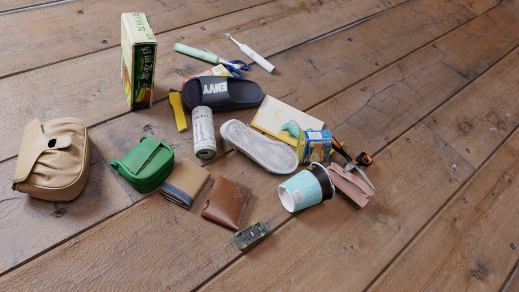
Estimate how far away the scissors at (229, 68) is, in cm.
122.5
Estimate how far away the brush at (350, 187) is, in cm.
104.1
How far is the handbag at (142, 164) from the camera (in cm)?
91.7
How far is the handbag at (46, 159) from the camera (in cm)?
84.1
